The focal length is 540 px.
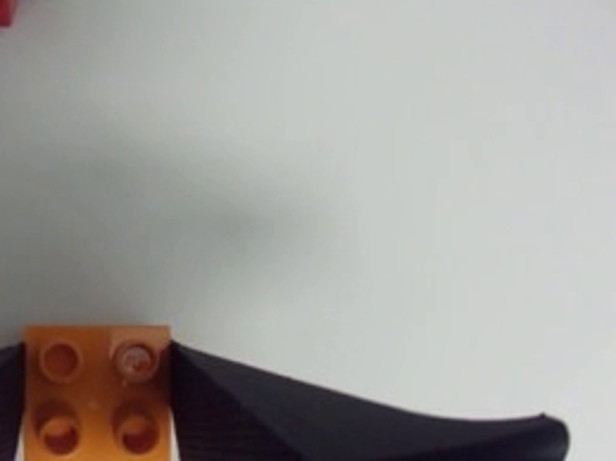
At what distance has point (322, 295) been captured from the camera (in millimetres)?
155

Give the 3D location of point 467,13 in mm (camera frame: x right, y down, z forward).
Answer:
(79, -94, 227)

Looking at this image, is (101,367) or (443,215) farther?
(443,215)

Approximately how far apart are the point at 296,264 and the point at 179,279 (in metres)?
0.03

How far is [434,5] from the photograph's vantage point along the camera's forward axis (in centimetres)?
21.7

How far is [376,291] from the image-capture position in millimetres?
165

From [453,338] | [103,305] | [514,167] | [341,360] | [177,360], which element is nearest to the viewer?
[177,360]

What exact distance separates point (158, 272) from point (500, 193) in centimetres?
13.6

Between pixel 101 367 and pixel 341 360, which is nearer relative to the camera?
pixel 101 367

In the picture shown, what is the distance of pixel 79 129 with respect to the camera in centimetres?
13.3

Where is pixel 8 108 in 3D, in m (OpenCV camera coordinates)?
(-0.078, -0.033, 0.125)

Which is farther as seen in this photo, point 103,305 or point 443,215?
point 443,215

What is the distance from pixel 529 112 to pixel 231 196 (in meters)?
0.15

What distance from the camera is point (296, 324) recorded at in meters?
0.15

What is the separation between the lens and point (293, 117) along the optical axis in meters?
0.17

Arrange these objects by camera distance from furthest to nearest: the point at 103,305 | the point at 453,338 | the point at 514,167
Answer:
the point at 514,167 > the point at 453,338 > the point at 103,305

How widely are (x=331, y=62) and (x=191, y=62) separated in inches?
1.98

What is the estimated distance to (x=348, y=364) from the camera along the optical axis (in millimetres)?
155

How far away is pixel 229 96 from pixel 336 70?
0.04m

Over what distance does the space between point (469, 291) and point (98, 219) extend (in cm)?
12.5

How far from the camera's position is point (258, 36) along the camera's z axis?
16.8 centimetres

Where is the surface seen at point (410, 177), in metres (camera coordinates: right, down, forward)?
(0.035, -0.017, 0.182)

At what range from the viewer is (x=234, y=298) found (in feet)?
0.47
